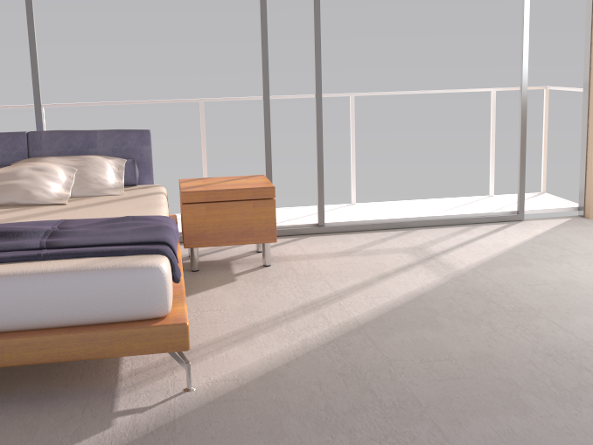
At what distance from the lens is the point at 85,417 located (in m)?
3.17

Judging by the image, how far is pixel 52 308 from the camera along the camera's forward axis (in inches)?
128

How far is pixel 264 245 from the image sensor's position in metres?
5.32

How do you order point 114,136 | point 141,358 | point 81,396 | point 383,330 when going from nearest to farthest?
point 81,396
point 141,358
point 383,330
point 114,136

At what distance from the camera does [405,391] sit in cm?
333

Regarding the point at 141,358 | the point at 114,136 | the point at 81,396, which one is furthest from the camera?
the point at 114,136

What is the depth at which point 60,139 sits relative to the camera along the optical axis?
17.6ft

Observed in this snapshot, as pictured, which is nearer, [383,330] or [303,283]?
[383,330]

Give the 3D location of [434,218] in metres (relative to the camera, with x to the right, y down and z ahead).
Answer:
(1.15, -0.04, 6.50)

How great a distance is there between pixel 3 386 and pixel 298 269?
2.25 m

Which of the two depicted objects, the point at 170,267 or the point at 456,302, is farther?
the point at 456,302

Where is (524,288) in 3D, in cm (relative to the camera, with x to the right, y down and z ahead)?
(138, 40, 470)

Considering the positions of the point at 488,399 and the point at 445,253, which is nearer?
the point at 488,399

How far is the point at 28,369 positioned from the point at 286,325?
132 cm

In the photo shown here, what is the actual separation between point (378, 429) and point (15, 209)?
2702 millimetres

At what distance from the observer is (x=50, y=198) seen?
15.6 ft

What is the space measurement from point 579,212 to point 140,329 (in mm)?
4631

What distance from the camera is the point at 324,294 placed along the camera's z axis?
4.71 meters

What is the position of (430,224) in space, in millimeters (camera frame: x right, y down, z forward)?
(1110, 14, 6425)

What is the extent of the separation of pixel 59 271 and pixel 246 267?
7.15 feet

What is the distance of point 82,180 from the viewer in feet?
16.5

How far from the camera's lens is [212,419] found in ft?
10.3

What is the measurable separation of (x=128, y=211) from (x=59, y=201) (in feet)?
1.88
